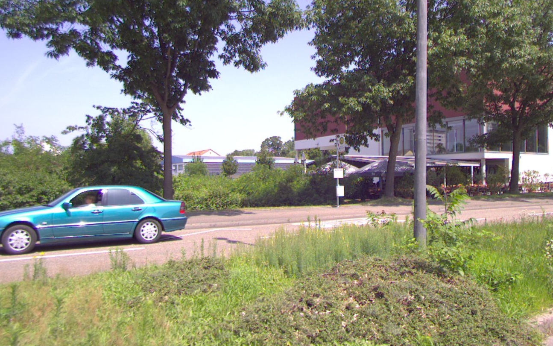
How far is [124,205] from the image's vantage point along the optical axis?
10192mm

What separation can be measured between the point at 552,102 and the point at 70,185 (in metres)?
30.9

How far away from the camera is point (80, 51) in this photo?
14.6 metres

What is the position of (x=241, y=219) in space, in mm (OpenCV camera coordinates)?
(-1224, 1561, 14765)

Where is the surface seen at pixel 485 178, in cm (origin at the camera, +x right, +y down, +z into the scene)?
(1699, 46, 3357)

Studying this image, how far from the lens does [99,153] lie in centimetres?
1889

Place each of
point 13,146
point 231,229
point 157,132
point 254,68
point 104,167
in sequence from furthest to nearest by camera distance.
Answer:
point 13,146 > point 157,132 > point 104,167 > point 254,68 > point 231,229

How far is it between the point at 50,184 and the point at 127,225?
46.0ft

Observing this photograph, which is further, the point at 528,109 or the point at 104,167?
the point at 528,109

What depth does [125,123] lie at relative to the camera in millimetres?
22031

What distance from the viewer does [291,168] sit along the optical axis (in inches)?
1399

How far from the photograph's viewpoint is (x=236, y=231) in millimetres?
11535

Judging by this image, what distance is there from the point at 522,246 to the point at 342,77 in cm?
1484

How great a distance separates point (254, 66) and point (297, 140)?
51771 mm

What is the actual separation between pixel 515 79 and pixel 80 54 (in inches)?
1141

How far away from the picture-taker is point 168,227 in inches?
419

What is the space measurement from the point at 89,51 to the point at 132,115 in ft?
23.0

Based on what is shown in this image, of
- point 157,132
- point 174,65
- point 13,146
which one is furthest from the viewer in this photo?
point 13,146

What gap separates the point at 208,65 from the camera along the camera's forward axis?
16.5 metres

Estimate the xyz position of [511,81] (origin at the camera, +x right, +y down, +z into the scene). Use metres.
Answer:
(17.03, -6.39, 29.77)

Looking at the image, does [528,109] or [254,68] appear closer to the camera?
[254,68]

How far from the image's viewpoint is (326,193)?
1125 inches
